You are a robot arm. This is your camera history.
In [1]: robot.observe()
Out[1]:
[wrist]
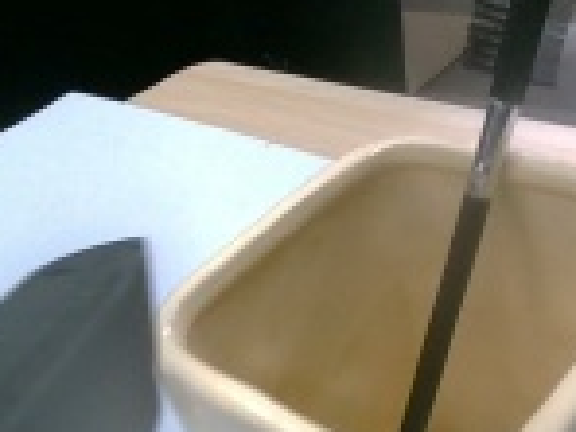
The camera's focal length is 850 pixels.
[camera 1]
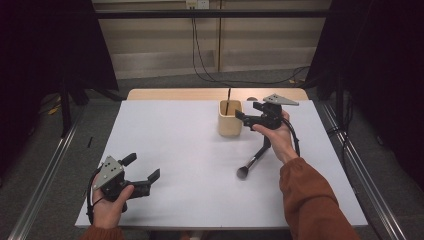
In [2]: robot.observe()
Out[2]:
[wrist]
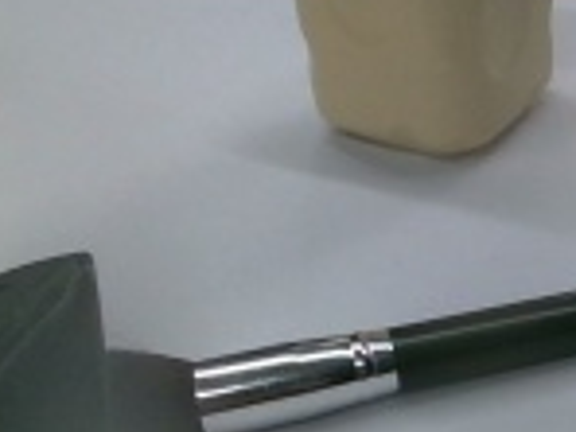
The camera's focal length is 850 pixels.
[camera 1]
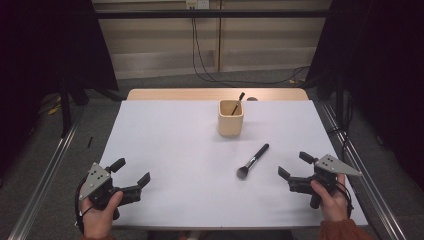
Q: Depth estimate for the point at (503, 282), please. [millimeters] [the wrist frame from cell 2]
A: Estimated at 254 mm.
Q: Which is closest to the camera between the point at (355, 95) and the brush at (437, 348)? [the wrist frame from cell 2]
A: The brush at (437, 348) is the nearer one.
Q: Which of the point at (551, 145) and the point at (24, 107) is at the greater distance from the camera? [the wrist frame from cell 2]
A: The point at (24, 107) sits farther back.
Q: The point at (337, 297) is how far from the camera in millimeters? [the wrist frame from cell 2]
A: Around 264 mm.
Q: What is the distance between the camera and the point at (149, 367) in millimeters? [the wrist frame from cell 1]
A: Close to 93 mm.
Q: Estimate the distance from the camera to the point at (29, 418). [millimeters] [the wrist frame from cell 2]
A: Looks like 71 mm.
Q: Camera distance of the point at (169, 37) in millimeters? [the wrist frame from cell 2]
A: Estimated at 478 mm.
